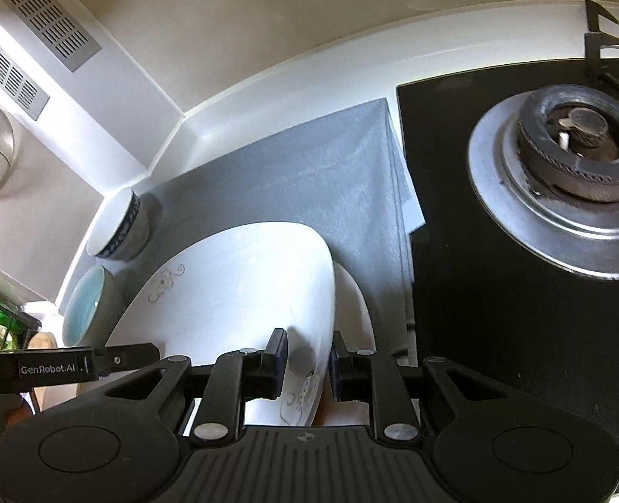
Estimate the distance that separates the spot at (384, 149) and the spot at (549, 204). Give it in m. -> 0.148 m
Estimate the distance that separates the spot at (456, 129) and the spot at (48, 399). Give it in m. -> 0.549 m
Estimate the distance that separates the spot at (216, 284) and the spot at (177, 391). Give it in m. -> 0.138 m
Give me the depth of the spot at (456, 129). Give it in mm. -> 241 mm
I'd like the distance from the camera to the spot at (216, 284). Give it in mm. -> 208 mm
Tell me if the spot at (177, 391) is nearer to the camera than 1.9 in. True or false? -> false
